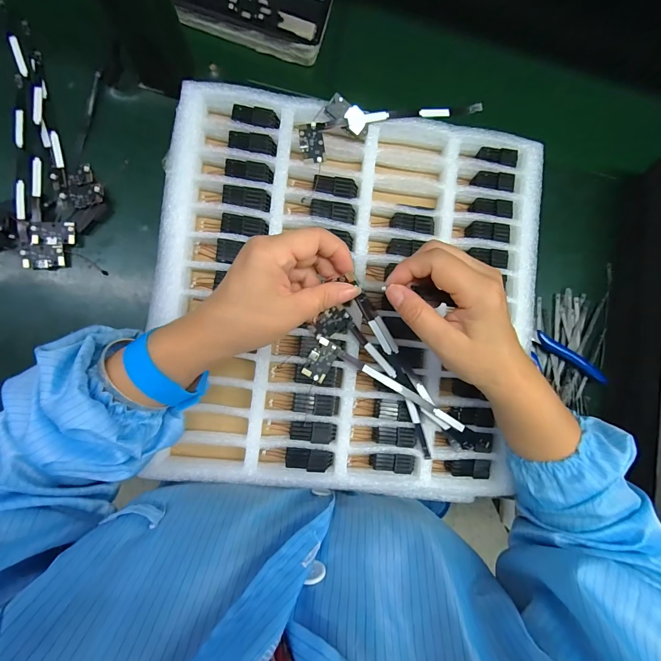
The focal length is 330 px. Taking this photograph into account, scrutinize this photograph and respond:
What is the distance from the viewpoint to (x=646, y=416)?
1.123ft

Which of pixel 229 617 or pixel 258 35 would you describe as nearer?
pixel 229 617

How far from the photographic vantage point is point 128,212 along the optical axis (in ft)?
1.098

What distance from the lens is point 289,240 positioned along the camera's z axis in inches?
8.18

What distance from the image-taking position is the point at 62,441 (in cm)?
20.7

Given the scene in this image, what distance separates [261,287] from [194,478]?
18.0cm

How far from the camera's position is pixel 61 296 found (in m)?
0.334

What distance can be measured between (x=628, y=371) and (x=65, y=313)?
23.50 inches

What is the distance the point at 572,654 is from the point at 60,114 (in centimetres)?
59.4

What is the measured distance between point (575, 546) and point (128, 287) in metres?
0.450

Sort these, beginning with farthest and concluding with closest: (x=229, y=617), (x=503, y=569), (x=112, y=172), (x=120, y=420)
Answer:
(x=112, y=172), (x=503, y=569), (x=120, y=420), (x=229, y=617)

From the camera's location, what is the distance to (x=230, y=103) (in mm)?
295

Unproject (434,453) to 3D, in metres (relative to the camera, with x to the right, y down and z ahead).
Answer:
(0.095, 0.113, 0.307)

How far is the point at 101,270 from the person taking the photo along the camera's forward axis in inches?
13.21

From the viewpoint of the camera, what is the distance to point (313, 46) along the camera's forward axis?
1.156ft

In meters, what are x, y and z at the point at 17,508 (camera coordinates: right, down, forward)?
(-0.194, 0.110, 0.207)

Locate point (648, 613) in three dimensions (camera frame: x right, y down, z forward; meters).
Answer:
(0.190, 0.168, 0.199)

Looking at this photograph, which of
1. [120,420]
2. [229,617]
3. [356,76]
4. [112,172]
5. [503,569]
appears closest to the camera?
[229,617]

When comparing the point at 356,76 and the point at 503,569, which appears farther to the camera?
the point at 356,76

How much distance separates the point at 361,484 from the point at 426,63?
580 mm

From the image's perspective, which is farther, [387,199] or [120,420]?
[387,199]

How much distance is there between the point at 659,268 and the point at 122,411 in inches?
19.88

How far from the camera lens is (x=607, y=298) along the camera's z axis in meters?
0.390
